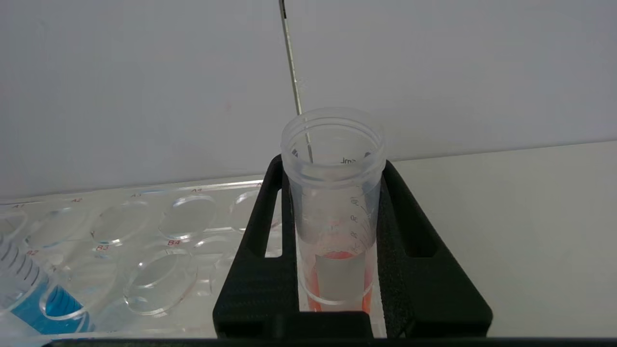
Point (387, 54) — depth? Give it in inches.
About 9.1 inches.
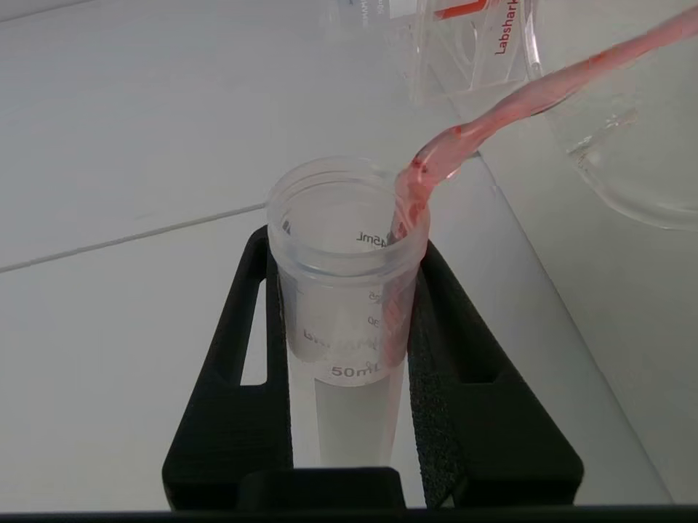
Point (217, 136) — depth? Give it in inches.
About 16.5 inches.
